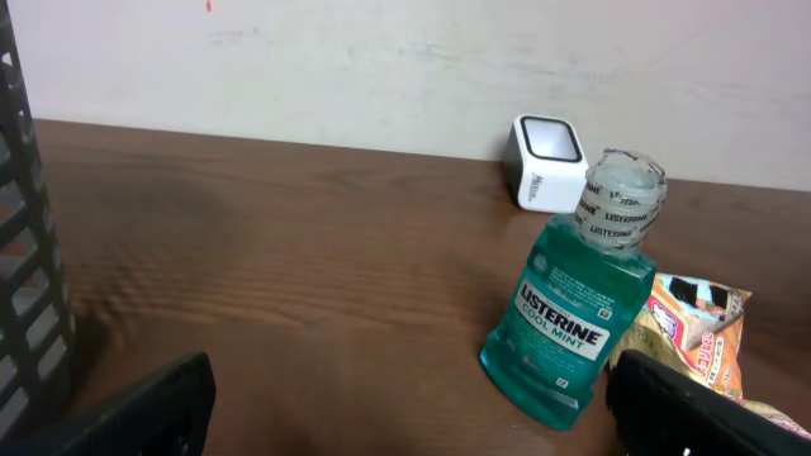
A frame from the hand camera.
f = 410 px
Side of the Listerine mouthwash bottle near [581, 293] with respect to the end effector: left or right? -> Right.
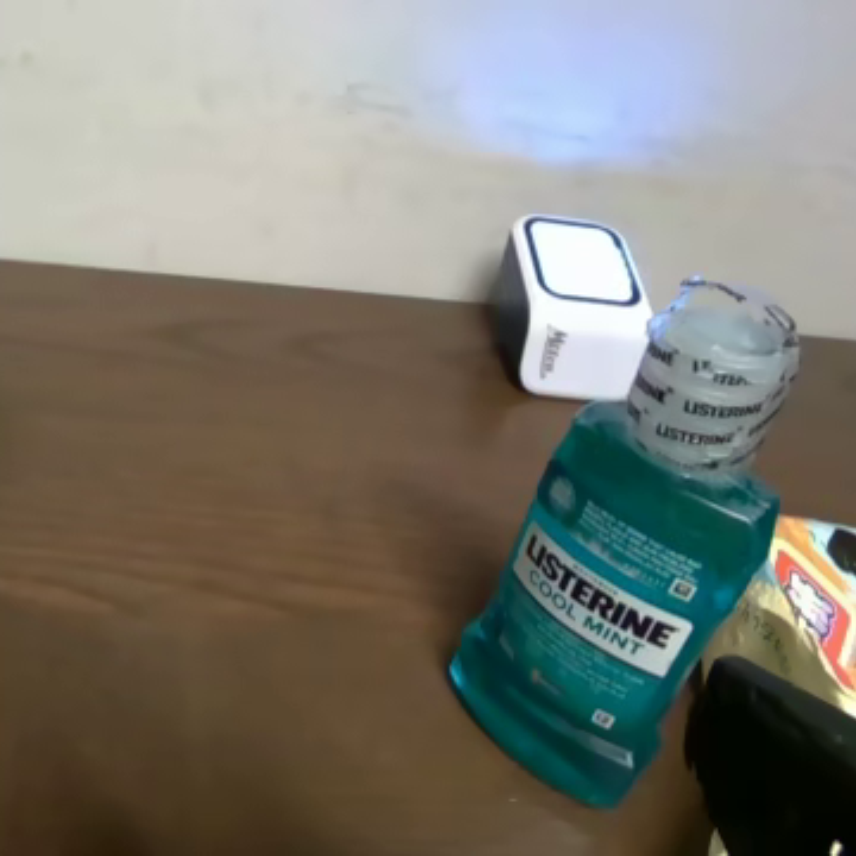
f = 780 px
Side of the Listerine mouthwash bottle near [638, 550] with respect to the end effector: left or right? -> Right.
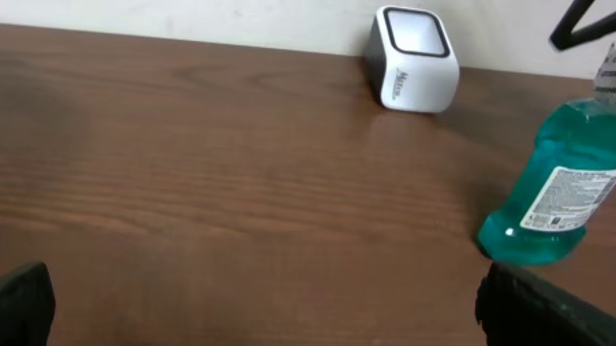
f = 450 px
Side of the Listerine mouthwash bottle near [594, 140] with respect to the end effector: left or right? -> Right.
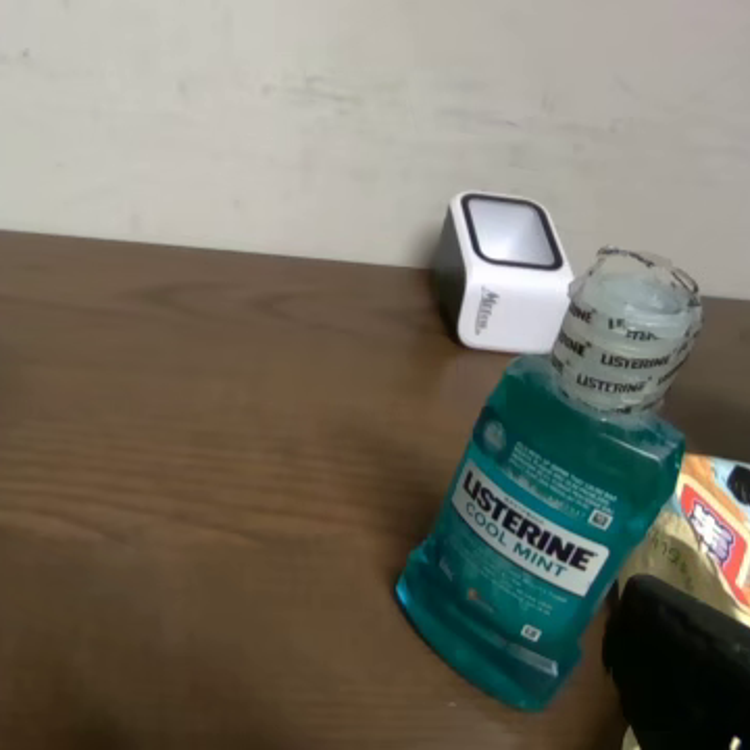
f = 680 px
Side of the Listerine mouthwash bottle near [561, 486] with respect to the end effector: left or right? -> Right.
